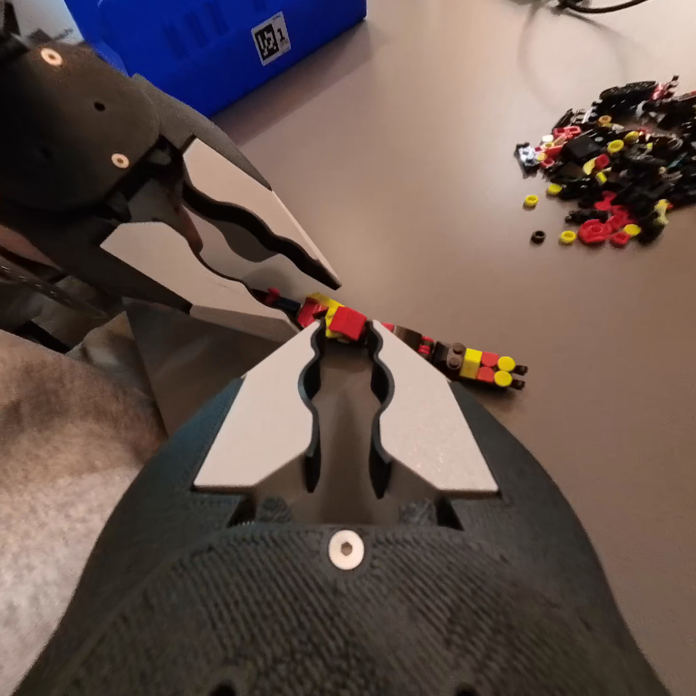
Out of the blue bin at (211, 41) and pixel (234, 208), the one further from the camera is the blue bin at (211, 41).
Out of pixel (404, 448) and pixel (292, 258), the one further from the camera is pixel (292, 258).
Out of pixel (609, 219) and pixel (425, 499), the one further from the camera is pixel (609, 219).
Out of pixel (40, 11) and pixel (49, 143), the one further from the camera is pixel (40, 11).
